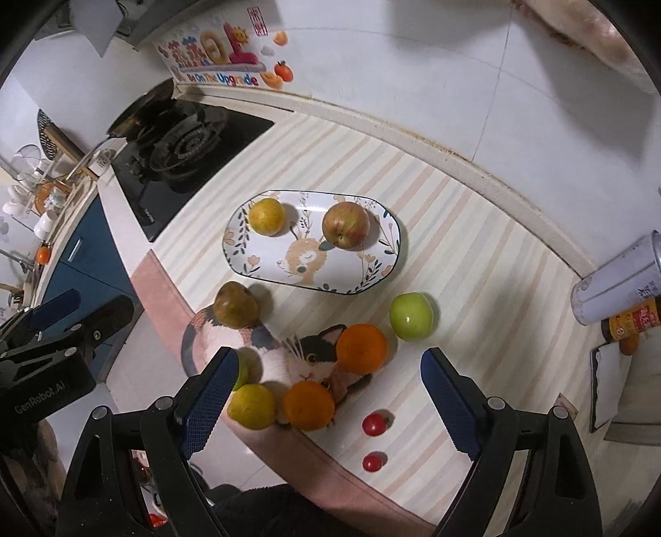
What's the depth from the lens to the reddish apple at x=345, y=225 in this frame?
325 millimetres
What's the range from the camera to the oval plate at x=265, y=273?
373 millimetres
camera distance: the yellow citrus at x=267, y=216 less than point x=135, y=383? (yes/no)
yes
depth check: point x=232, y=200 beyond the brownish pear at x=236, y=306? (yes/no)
yes
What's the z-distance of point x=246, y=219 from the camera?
416 millimetres
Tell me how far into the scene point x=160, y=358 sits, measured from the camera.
1222 millimetres
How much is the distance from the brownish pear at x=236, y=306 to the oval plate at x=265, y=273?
74 millimetres
